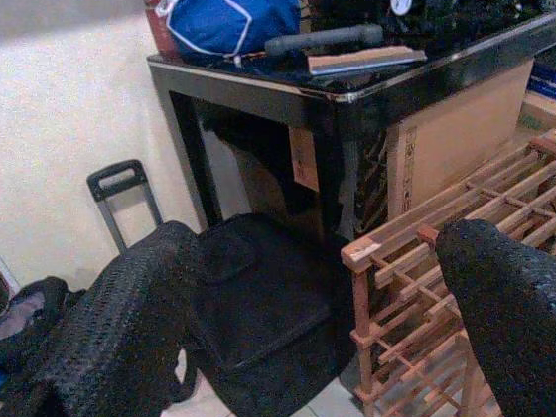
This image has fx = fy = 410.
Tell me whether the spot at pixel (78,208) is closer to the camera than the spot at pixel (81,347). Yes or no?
No

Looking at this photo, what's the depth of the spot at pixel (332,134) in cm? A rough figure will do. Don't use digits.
Fifty-four centimetres

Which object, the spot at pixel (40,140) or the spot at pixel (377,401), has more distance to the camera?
The spot at pixel (40,140)

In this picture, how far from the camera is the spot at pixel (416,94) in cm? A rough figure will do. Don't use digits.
Fifty-seven centimetres

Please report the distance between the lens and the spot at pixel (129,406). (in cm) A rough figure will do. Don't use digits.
Seven centimetres

